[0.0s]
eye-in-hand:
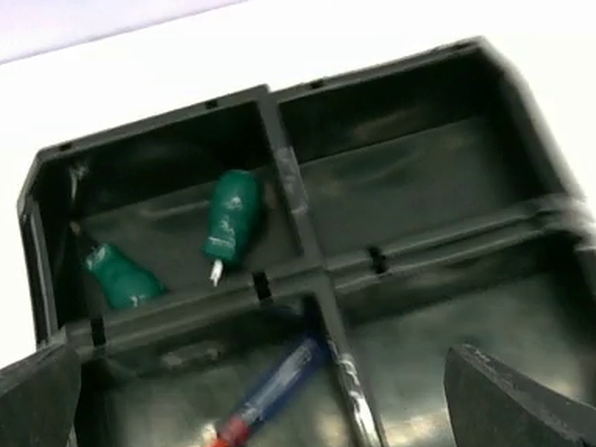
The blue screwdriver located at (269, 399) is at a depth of 346 millimeters.
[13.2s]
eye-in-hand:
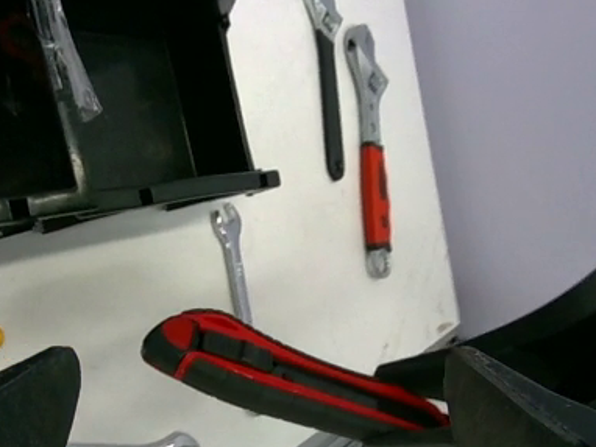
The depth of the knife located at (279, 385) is 253 millimeters.
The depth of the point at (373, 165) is 597 millimeters.
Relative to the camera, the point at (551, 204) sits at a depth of 733 millimeters.
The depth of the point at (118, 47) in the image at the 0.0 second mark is 480 millimeters.
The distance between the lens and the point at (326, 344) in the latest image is 507 millimeters.
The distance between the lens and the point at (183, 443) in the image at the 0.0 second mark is 351 millimeters.
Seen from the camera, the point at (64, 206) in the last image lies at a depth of 229 millimeters.
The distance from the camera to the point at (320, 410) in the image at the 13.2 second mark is 256 millimeters.
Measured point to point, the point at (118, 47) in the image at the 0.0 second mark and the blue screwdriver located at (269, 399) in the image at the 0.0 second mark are 297 millimeters apart.
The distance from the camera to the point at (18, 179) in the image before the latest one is 434 millimeters.
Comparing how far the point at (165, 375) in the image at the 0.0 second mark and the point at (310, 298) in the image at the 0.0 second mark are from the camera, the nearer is the point at (310, 298) in the image at the 0.0 second mark.
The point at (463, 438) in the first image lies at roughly 132 millimeters from the camera.
